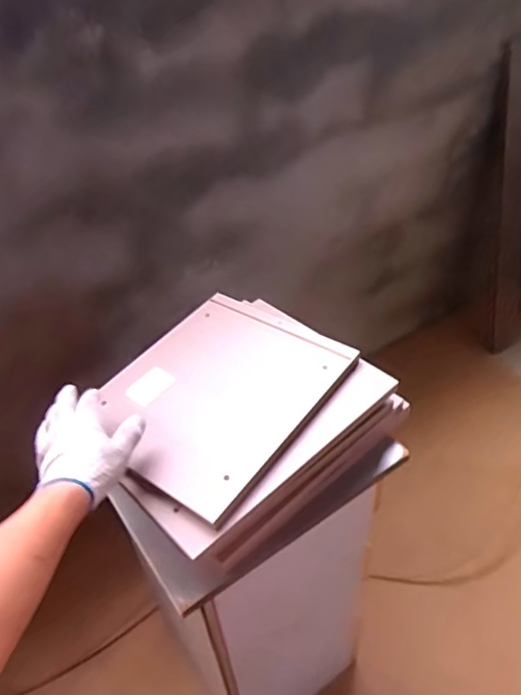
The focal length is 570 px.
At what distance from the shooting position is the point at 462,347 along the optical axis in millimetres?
2034

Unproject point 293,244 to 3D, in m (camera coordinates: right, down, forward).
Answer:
(0.089, -0.284, 1.566)

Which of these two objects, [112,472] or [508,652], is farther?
[508,652]

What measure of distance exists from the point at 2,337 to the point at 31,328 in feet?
0.206

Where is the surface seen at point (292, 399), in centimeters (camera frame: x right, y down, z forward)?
(4.2, 6.9, 74.9)

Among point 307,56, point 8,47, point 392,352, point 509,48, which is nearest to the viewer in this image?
point 8,47

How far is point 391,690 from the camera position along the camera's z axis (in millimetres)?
1350

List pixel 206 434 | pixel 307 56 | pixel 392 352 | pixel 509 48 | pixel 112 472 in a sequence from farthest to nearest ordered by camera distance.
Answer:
pixel 392 352 → pixel 509 48 → pixel 307 56 → pixel 206 434 → pixel 112 472

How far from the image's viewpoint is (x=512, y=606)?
4.775 feet

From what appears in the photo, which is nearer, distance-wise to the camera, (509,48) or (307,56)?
(307,56)

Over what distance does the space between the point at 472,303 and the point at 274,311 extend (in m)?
1.420

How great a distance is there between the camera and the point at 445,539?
1495 millimetres

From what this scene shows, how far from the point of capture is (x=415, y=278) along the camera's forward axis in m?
1.943

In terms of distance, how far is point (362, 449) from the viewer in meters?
0.822

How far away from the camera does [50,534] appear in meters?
0.518

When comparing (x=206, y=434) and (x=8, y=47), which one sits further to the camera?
(x=8, y=47)

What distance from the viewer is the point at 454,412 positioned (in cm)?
181.8

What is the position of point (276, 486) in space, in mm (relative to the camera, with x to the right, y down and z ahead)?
(19, 167, 680)

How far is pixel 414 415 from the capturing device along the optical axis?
5.568ft

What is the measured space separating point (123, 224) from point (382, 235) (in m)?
0.857

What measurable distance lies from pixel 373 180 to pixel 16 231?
3.177 feet

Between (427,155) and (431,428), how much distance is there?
808 mm

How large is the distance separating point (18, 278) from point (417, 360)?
129.3 cm
